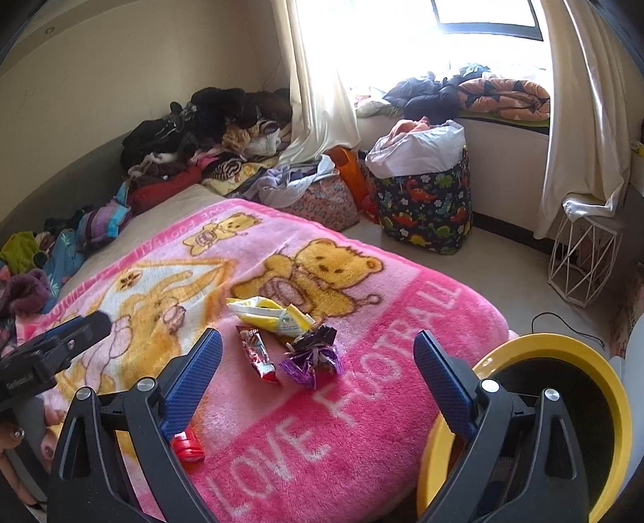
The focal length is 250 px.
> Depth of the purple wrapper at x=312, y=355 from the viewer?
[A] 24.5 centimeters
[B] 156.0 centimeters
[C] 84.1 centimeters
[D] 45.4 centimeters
A
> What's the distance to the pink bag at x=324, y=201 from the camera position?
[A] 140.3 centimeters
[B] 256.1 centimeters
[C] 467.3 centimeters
A
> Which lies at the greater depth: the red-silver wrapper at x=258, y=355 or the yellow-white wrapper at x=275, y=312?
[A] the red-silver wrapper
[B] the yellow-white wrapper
B
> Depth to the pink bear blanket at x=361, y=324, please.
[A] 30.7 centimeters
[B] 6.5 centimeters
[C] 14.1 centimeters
A
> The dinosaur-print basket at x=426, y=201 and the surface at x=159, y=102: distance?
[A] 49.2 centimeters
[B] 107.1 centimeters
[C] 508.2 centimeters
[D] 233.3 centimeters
D
